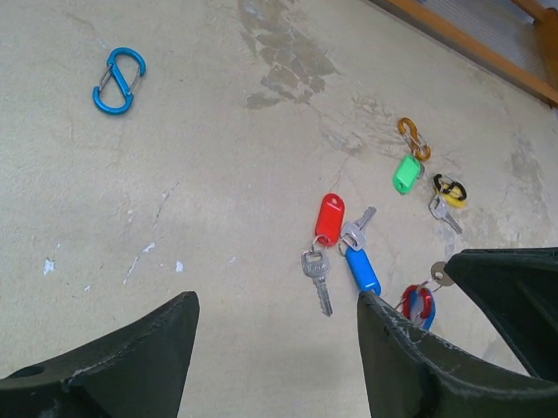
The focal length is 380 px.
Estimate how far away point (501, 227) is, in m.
0.466
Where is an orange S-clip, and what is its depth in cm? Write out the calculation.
Pixel: (421, 149)
Opposite edges: (401, 119), (427, 160)
Span in the image = √((427 − 401)² + (160 − 119)²) = 49 px
Real span ≈ 5.2 cm
Distance = focal length × real span / span in the image = 380 × 5.2 / 49 = 40.3 cm
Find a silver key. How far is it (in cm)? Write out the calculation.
Pixel: (316, 267)
Opposite edges: (311, 249), (328, 316)
Span in the image = √((328 − 311)² + (316 − 249)²) = 69 px
Real span ≈ 5.4 cm
Distance = focal length × real span / span in the image = 380 × 5.4 / 69 = 29.7 cm
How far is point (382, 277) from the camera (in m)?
0.339
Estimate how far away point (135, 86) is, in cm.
25.7
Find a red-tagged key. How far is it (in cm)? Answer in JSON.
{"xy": [334, 208], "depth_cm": 32.3}
